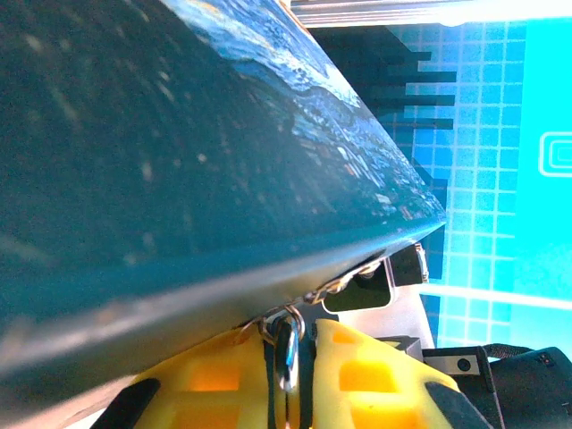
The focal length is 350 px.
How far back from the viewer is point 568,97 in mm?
572

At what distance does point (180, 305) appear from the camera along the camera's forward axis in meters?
0.04

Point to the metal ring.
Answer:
[286,343]

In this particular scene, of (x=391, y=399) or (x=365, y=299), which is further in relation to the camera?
(x=365, y=299)

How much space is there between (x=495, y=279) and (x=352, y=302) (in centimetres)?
49.3

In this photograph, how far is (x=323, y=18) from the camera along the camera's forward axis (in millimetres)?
657

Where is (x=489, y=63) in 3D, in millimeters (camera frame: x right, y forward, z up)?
(357, 604, 263)

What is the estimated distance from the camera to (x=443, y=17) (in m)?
0.61

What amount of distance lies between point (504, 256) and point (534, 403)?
446mm

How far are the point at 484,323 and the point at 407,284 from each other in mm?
481

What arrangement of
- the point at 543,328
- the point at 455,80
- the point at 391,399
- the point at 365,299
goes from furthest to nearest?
the point at 455,80 > the point at 543,328 > the point at 365,299 > the point at 391,399

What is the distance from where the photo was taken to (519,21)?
596mm

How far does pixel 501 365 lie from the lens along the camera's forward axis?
21.4 cm

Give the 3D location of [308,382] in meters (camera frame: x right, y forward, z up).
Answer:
(0.004, 0.063, -0.031)

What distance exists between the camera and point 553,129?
57.4 cm

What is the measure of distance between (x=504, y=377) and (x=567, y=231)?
0.48m

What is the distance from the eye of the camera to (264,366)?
68mm

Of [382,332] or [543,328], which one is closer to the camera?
[382,332]
